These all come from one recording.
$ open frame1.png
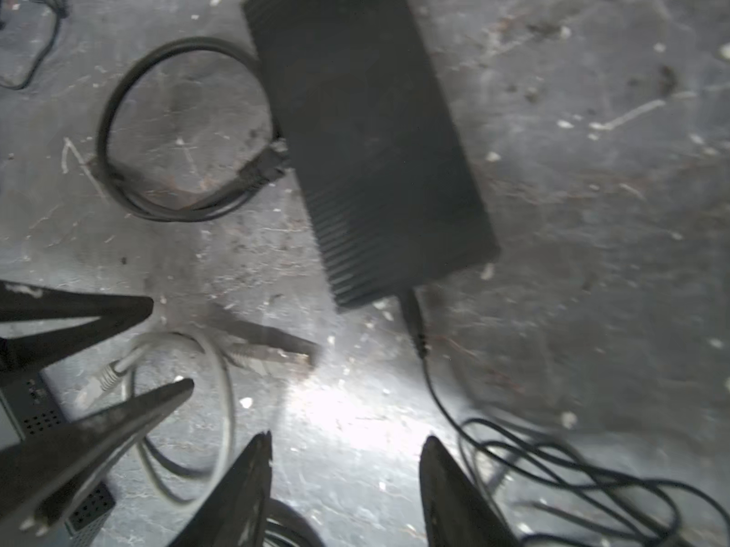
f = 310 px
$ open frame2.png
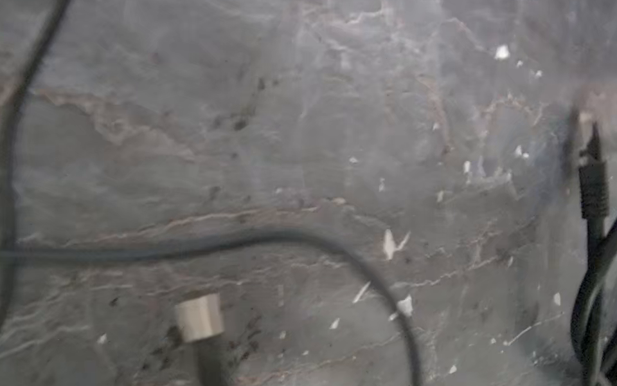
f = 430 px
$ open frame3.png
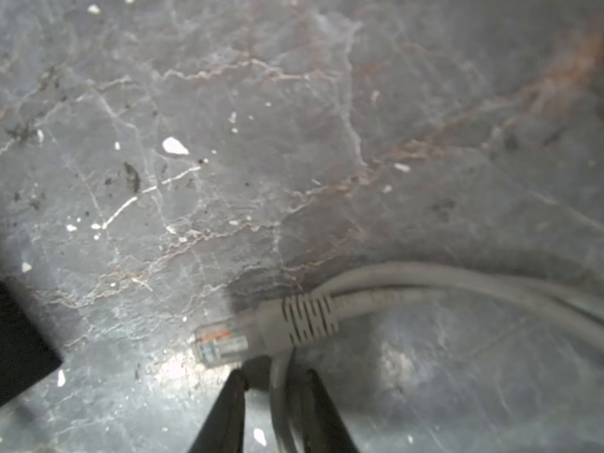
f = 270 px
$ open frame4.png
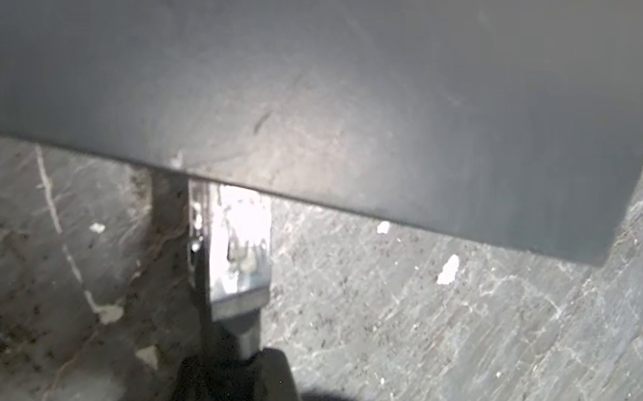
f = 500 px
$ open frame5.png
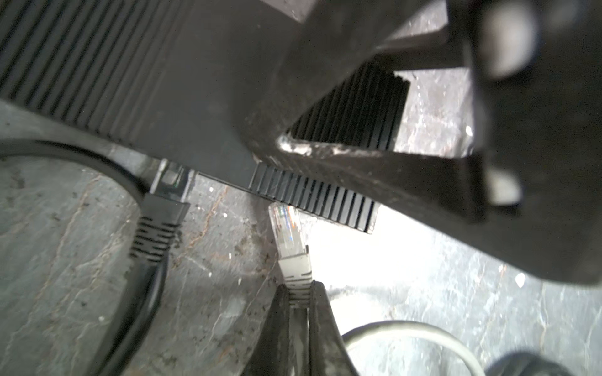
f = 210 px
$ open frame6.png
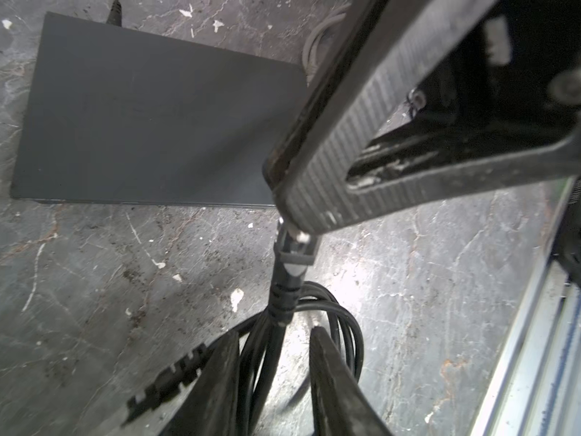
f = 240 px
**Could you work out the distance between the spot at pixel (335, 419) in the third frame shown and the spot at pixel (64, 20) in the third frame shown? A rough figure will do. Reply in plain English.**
Measured point to point, the spot at pixel (335, 419) in the third frame shown and the spot at pixel (64, 20) in the third frame shown are 6 inches apart.

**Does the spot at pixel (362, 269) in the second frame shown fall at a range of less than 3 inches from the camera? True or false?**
False

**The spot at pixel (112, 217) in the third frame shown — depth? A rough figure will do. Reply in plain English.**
Measured from the camera, the spot at pixel (112, 217) in the third frame shown is 4 inches away.

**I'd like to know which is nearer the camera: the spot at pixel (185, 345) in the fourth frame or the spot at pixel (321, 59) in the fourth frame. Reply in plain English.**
Of the spot at pixel (185, 345) in the fourth frame and the spot at pixel (321, 59) in the fourth frame, the one in front from the camera's view is the spot at pixel (321, 59) in the fourth frame.

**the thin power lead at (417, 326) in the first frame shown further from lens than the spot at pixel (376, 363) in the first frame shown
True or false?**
False

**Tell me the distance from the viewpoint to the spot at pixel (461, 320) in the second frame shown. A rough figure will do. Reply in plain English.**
The spot at pixel (461, 320) in the second frame shown lies at roughly 7 inches from the camera.

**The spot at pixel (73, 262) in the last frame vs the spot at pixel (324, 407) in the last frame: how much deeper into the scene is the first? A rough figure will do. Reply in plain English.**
The additional distance from the camera to the spot at pixel (73, 262) in the last frame, beyond the spot at pixel (324, 407) in the last frame, is 3 inches.

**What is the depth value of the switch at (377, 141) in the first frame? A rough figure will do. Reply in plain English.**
Seen from the camera, the switch at (377, 141) in the first frame lies at a depth of 5 inches.

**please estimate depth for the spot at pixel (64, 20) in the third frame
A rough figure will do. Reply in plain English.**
The camera is separated from the spot at pixel (64, 20) in the third frame by 3 inches.

